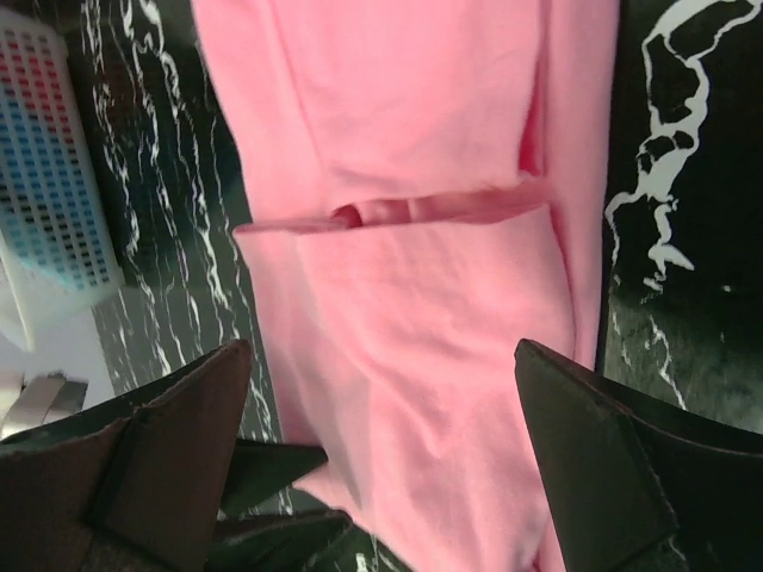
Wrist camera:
Relative to the gripper, the pink cloth at (407, 249) is on the right.
Measured along the approach axis, the fingertips are short of the pink cloth at (407, 249) by 6.7 cm.
